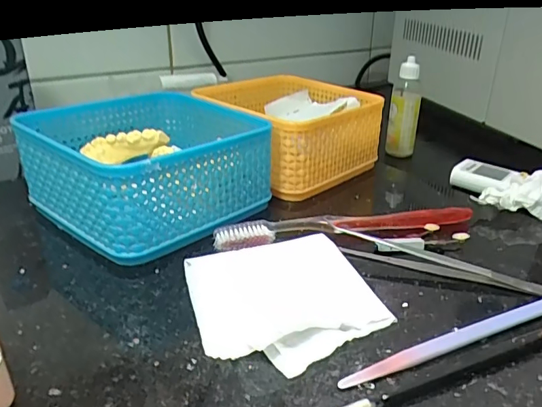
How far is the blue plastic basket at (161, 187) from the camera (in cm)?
33.7
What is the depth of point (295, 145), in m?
0.399
